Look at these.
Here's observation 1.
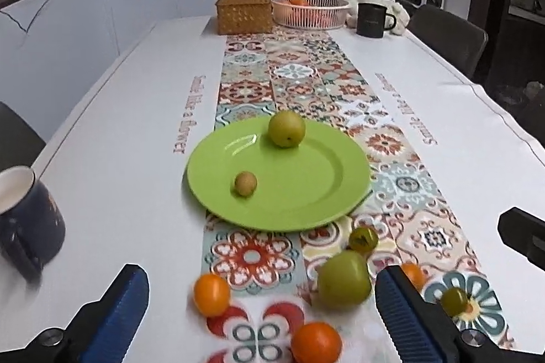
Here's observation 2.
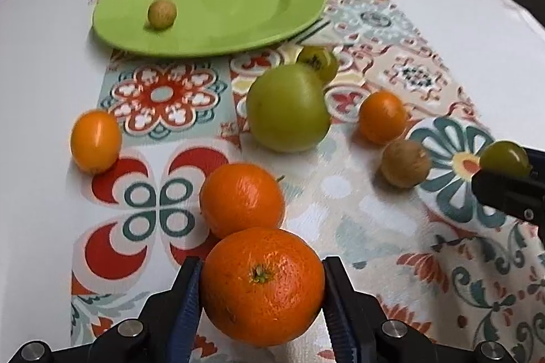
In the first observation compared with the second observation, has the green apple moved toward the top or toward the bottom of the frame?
toward the bottom
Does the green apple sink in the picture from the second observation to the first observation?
yes
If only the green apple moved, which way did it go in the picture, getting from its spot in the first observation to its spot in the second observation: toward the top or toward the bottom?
toward the top
